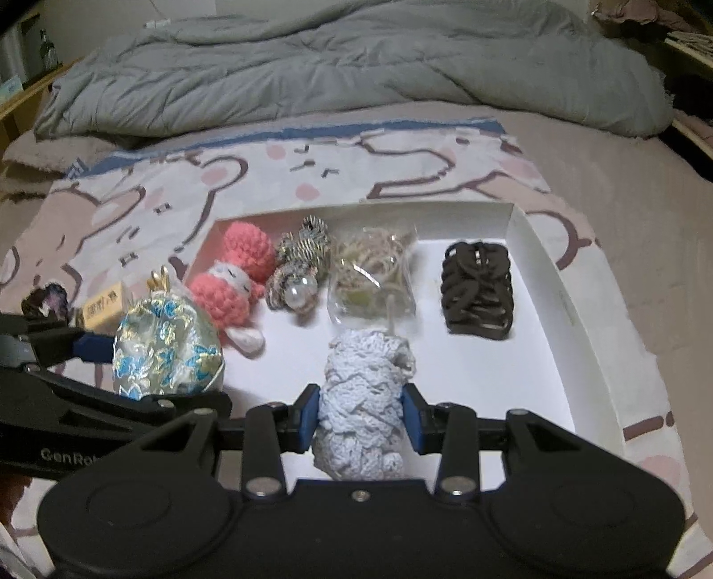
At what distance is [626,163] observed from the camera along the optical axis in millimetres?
496

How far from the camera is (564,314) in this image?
233mm

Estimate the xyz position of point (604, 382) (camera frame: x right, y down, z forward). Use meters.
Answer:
(0.166, 0.051, 0.179)

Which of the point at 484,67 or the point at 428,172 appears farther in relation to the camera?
the point at 484,67

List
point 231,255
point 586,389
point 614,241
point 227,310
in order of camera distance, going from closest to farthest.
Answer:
point 586,389 < point 227,310 < point 231,255 < point 614,241

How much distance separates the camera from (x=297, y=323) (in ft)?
0.922

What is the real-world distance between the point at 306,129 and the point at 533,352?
0.526m

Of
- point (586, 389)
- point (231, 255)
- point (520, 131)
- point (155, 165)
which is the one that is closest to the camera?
point (586, 389)

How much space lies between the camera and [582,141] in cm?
54.1

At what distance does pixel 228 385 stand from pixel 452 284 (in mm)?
200

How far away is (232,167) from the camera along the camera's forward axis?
0.453 m

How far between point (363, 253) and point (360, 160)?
9.62 inches

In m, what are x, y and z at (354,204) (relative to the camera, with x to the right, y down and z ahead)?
(-0.010, -0.101, 0.311)

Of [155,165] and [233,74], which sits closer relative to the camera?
[155,165]

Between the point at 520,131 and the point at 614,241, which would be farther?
the point at 520,131

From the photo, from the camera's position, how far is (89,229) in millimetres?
404

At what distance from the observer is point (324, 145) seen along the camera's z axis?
48.1 cm

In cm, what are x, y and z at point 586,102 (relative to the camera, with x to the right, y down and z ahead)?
(55.7, -51.9, 56.5)

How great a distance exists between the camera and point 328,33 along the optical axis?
67.4 centimetres

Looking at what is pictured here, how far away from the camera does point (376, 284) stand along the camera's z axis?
25.6 centimetres

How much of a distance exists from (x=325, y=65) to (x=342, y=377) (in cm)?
72.7

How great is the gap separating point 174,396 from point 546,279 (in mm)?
288

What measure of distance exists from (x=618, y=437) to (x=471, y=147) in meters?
0.446
